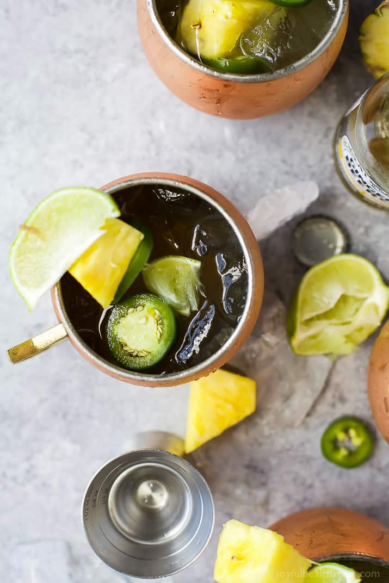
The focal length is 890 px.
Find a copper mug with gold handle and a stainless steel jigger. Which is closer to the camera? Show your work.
Copper mug with gold handle: at (209, 361), depth ~ 34.6 cm
Stainless steel jigger: at (148, 513), depth ~ 42.7 cm
Compare the depths: 34.6 < 42.7
Closer to the camera: copper mug with gold handle
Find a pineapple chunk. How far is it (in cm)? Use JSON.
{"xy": [107, 260], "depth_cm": 33.9}
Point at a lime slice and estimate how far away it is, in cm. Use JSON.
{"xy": [57, 238], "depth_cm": 34.0}
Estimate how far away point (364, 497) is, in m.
0.437
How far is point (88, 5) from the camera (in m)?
0.428
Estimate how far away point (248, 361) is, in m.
0.435
